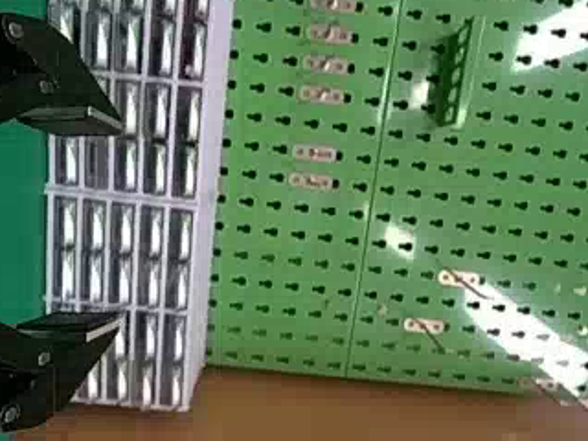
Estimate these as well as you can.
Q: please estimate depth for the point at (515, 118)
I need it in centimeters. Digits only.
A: 69.0
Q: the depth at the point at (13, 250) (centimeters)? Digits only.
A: 49.2
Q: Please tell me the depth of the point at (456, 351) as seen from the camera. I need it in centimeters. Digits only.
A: 76.3
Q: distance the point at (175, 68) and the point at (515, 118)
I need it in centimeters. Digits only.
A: 56.7
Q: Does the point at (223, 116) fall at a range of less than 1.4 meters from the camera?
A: Yes.
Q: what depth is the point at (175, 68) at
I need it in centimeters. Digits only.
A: 52.5
